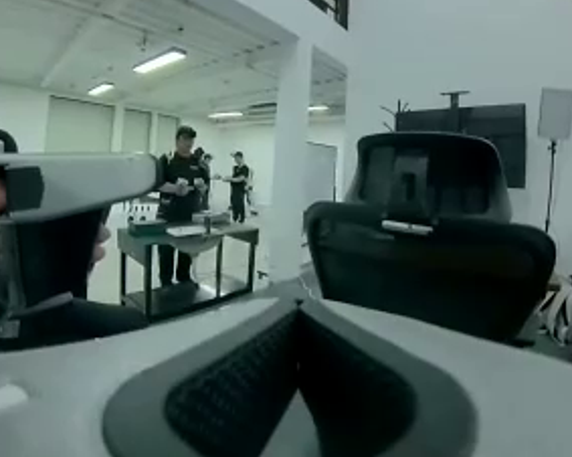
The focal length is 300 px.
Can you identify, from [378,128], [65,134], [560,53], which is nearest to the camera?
[560,53]

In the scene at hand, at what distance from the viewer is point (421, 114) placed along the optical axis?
2442 mm

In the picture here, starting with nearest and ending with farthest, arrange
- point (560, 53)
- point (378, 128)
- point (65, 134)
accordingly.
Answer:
point (560, 53) < point (378, 128) < point (65, 134)

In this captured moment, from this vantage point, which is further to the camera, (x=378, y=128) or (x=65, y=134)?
(x=65, y=134)

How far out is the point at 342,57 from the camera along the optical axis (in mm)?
2932

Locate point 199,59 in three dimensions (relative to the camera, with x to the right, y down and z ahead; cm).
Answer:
(-124.8, -227.0, 369.0)

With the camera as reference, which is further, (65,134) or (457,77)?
(65,134)

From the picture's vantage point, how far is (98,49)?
3.180m

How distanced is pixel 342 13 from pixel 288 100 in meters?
1.534

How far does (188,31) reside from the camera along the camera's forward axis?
2.810 m

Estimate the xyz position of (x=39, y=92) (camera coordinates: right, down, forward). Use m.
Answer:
(-4.943, -2.352, 4.693)

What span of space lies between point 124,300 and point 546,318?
2.922 metres

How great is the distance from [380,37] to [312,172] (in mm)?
1843

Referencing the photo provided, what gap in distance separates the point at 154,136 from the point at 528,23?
712.0 cm

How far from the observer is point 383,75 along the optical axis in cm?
281.4

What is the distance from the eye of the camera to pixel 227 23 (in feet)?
8.625

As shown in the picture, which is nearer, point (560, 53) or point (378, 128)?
point (560, 53)

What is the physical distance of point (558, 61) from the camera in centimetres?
176.2

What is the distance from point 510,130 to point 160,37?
374.7cm

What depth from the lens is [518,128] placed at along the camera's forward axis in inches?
76.99

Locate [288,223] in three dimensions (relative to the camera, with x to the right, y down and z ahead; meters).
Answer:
(0.019, -0.045, 2.944)

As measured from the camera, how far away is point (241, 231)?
250.8cm

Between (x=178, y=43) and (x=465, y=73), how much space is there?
327.4 cm
